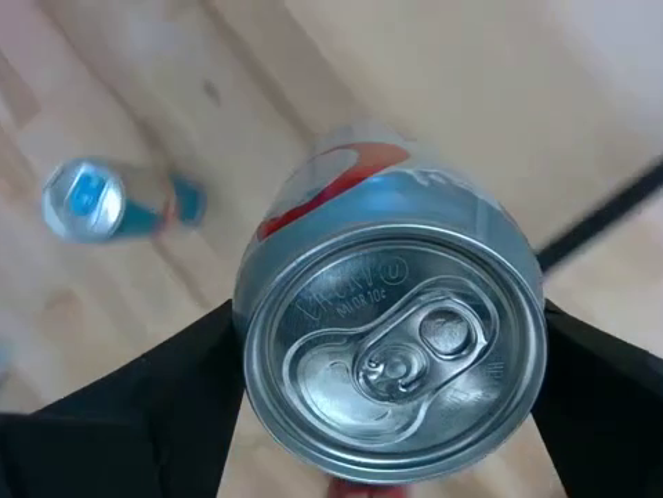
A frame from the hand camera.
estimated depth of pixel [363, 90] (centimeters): 37.8
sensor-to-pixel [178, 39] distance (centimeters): 39.2
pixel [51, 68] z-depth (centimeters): 40.6
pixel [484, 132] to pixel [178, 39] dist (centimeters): 27.6
